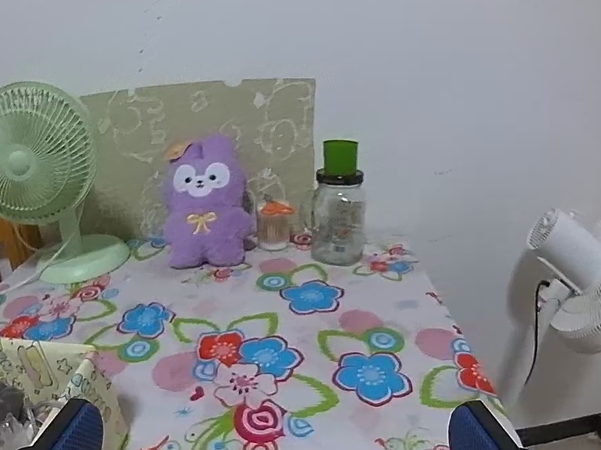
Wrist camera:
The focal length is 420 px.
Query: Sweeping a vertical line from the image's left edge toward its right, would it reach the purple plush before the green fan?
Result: no
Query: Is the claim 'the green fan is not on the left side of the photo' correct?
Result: no
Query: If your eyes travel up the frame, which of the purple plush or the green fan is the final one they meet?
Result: the green fan
